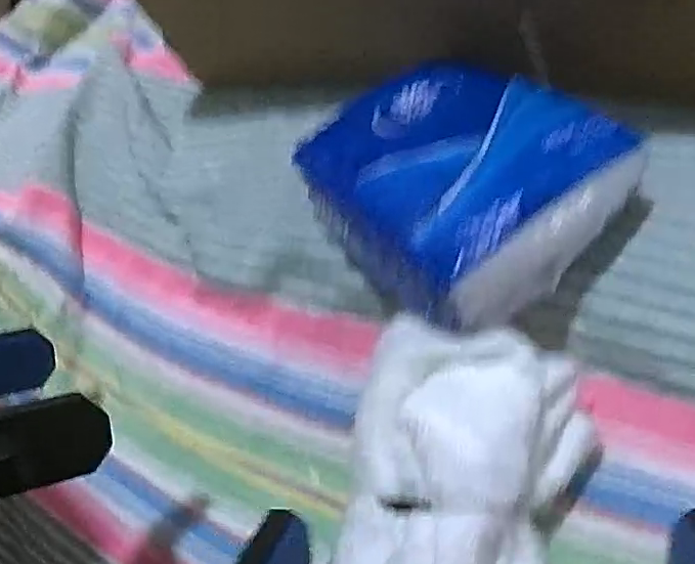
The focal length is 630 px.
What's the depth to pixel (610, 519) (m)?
0.117
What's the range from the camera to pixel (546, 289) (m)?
0.119
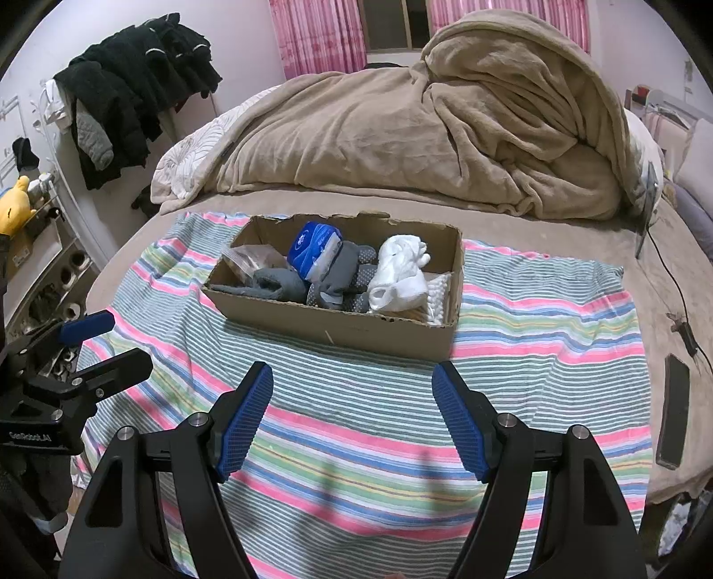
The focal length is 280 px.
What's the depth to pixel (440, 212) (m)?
0.453
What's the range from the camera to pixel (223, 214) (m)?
0.464
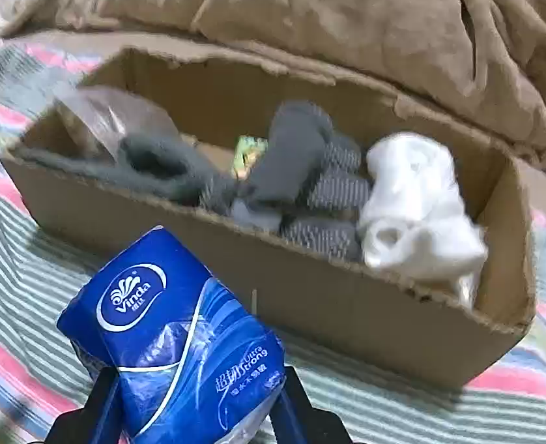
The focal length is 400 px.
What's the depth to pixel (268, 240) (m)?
0.138
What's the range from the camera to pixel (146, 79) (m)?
0.254
